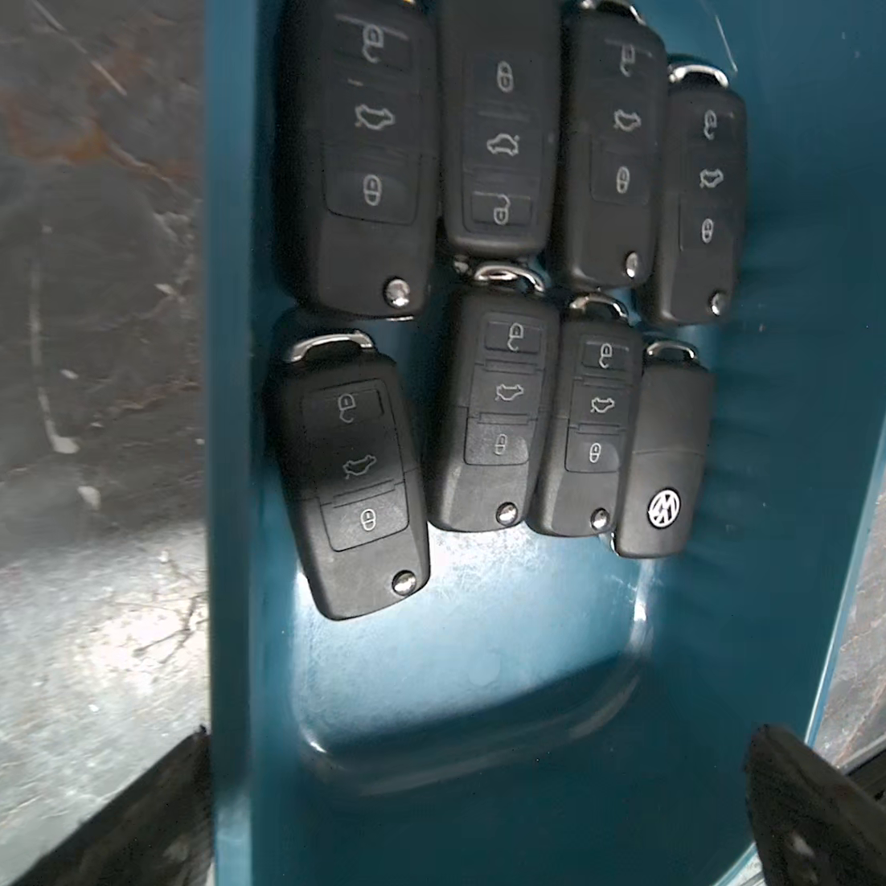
In this shot, the vertical image direction of the fob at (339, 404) with respect to the dark teal storage box at (479, 781) is up.
Vertical direction of the car key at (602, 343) from the dark teal storage box at (479, 781) in the frame: up
If the fob were picked up and set down at the car key, it would have traveled across the image to the right.
The dark teal storage box at (479, 781) is placed, relative to the fob, to the right in this shot.
